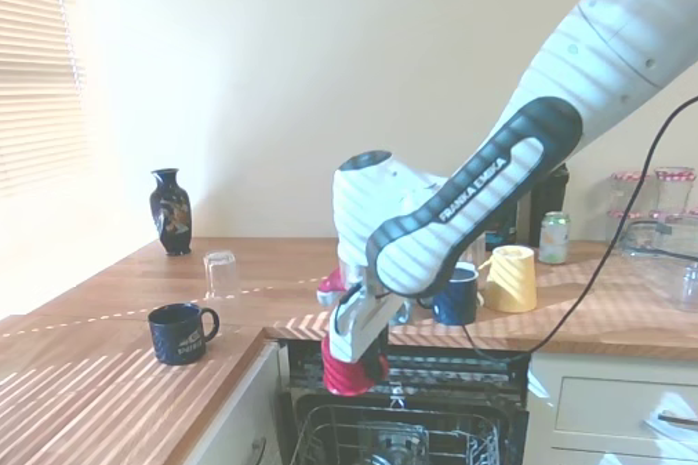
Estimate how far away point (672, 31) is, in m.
0.443
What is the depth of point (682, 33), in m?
0.444
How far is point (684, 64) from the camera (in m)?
0.468
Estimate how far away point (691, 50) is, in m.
0.456
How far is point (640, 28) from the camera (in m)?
0.447
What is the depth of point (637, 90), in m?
0.479
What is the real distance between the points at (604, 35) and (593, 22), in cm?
1.5
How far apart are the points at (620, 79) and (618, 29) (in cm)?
4.0
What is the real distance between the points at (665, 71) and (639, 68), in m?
0.026
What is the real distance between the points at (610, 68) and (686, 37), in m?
0.056
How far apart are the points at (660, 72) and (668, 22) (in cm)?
4.1
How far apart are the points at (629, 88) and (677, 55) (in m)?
0.040
